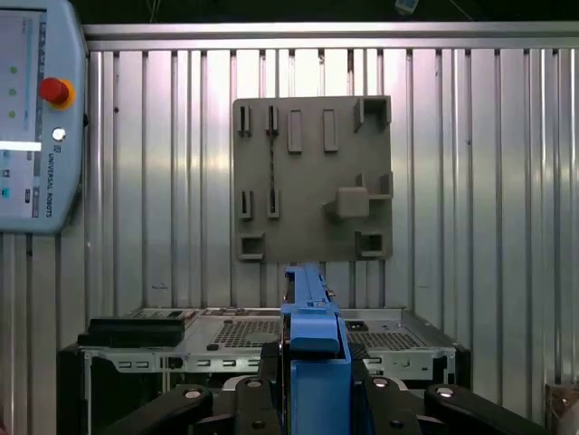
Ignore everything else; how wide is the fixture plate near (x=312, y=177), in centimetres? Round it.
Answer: 20 centimetres
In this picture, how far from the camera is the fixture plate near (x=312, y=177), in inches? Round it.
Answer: 19 inches
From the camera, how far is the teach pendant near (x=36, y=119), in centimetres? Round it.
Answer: 45 centimetres
